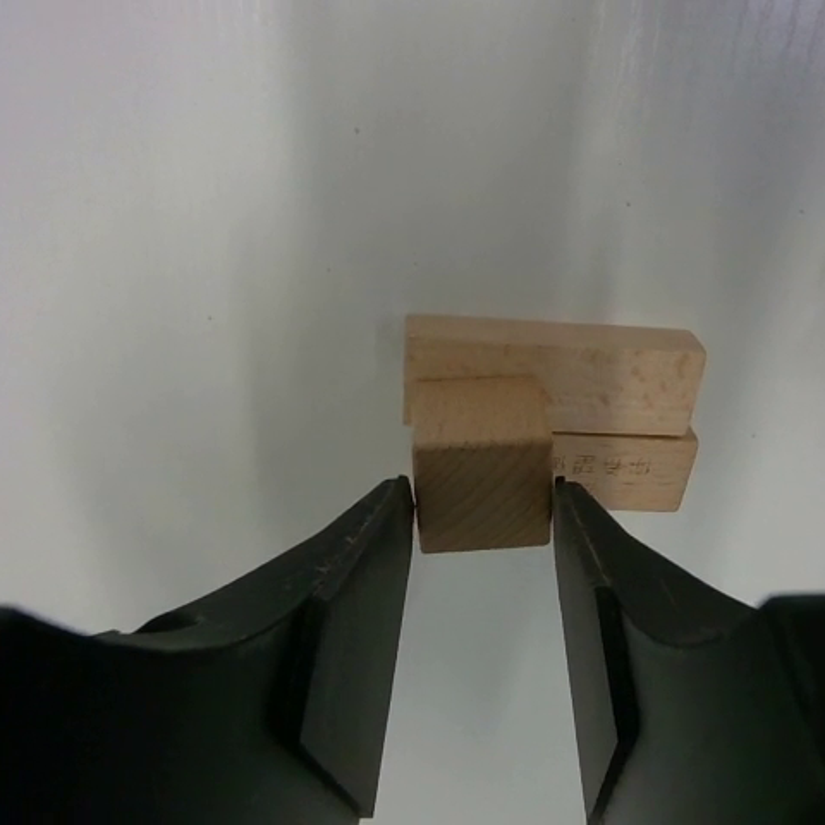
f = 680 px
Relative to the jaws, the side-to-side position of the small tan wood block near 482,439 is 0.001 m to the right.
